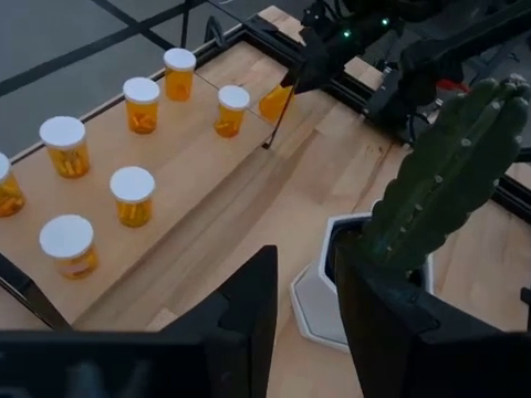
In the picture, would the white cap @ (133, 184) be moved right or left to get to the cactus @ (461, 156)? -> Right
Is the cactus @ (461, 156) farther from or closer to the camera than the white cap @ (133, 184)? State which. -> Closer
